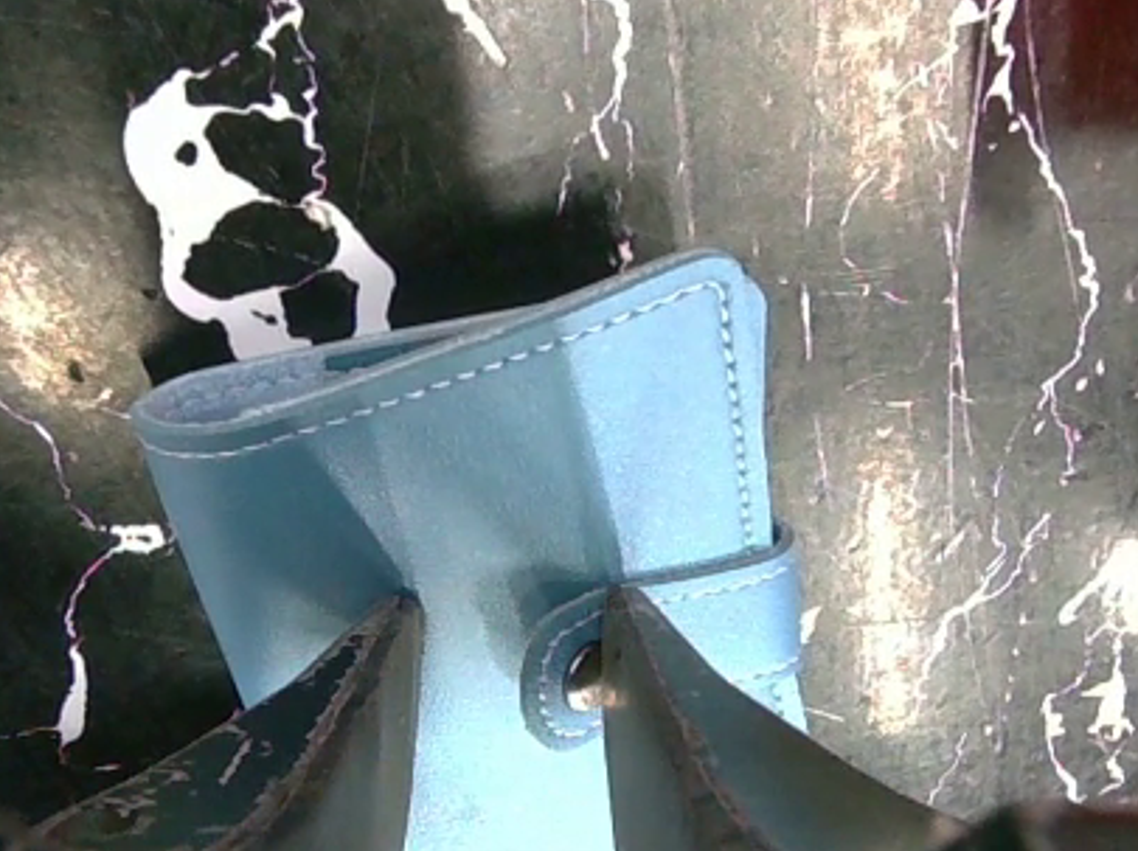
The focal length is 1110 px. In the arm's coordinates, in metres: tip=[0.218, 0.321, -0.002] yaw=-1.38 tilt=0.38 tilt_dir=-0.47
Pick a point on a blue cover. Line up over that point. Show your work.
Blue cover: at (498, 467)
Going straight down, the gripper lands at: (501, 624)
Offset right in the image: about -0.001 m
Offset up in the image: about 0.029 m
Image right, in the arm's axes = (cos(yaw), sin(yaw)) = (cos(-1.38), sin(-1.38)) = (0.190, -0.982)
Image up, in the arm's axes = (-sin(yaw), cos(yaw)) = (0.982, 0.190)
Move = offset right * image right + offset up * image up = -0.001 * (0.190, -0.982) + 0.029 * (0.982, 0.190) = (0.028, 0.006) m
Goal = tip + move = (0.218, 0.321) + (0.028, 0.006) = (0.246, 0.327) m
Length of the move = sqrt(0.028^2 + 0.006^2) = 0.029 m
Already lined up (within 0.02 m)? 0.029 >= 0.02, so no
